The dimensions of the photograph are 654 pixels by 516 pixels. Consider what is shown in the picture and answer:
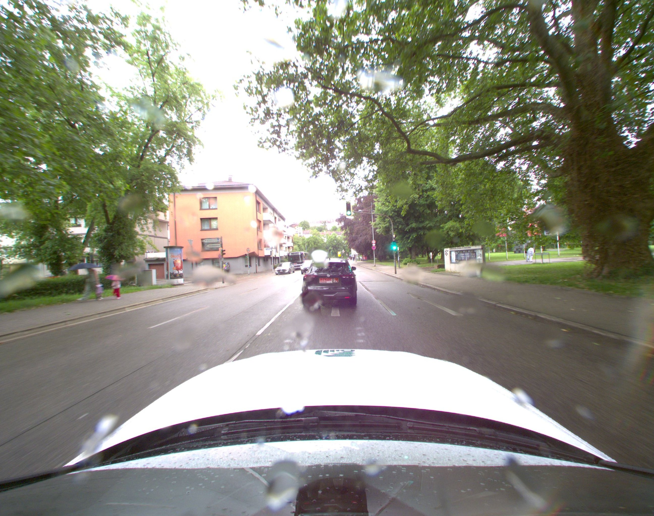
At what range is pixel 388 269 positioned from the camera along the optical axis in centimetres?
2838

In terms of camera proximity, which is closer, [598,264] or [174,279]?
[598,264]

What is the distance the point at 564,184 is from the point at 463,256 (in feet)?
31.0

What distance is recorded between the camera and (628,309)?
5.50m

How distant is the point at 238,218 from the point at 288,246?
118 feet

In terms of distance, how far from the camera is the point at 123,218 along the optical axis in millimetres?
16900

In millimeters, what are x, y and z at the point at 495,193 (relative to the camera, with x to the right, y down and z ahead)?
(10982, -4183, 16388)

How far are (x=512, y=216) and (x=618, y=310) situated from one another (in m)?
14.9

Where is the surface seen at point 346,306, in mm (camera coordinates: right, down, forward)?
(465, 1539, 7593)

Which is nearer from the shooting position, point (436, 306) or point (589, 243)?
point (436, 306)

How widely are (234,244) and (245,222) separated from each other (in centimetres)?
320

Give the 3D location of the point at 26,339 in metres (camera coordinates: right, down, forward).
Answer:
(-7.67, 2.05, 6.15)

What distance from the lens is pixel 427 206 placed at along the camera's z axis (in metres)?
31.5

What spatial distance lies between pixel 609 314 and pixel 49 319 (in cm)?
1490

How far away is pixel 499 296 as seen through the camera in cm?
829

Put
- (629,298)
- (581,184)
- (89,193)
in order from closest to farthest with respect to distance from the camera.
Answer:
(629,298), (581,184), (89,193)

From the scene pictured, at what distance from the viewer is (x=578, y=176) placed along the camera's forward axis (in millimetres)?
7913

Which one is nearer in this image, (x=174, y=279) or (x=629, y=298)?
(x=629, y=298)

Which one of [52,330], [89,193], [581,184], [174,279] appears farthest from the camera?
[174,279]

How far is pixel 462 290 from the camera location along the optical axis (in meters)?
10.1

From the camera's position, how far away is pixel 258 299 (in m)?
9.99

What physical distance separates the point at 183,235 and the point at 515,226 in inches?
1436

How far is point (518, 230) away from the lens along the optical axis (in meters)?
17.0
